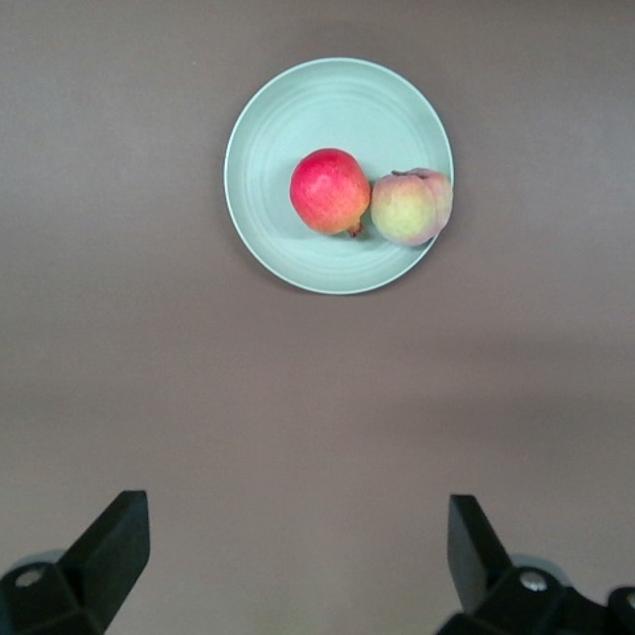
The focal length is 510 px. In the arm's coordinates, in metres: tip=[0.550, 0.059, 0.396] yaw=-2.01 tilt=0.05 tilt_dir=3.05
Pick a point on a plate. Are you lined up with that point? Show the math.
Plate: at (355, 106)
Where the gripper would land: (316, 315)
Offset right in the picture ≈ 0.042 m
Offset up in the picture ≈ 0.212 m
Picture right, in the arm's axes = (cos(yaw), sin(yaw)) = (cos(-2.01), sin(-2.01)) = (-0.425, -0.905)
Picture up, in the arm's axes = (-sin(yaw), cos(yaw)) = (0.905, -0.425)
Move = offset right × picture right + offset up × picture up = 0.042 × (-0.425, -0.905) + 0.212 × (0.905, -0.425) = (0.174, -0.128) m
Goal = tip + move = (0.550, 0.059) + (0.174, -0.128) = (0.724, -0.069) m
Distance to move = √(0.174² + (-0.128)²) = 0.216 m
Lined up (within 0.02 m)? 0.216 ≥ 0.02, so no
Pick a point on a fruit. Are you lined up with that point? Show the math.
Fruit: at (328, 185)
Where the gripper would land: (316, 315)
Offset right in the picture ≈ 0.014 m
Offset up in the picture ≈ 0.129 m
Picture right, in the arm's axes = (cos(yaw), sin(yaw)) = (cos(-2.01), sin(-2.01)) = (-0.425, -0.905)
Picture up, in the arm's axes = (-sin(yaw), cos(yaw)) = (0.905, -0.425)
Move = offset right × picture right + offset up × picture up = 0.014 × (-0.425, -0.905) + 0.129 × (0.905, -0.425) = (0.111, -0.067) m
Goal = tip + move = (0.550, 0.059) + (0.111, -0.067) = (0.661, -0.008) m
Distance to move = √(0.111² + (-0.067)²) = 0.130 m
Lined up (within 0.02 m)? 0.130 ≥ 0.02, so no
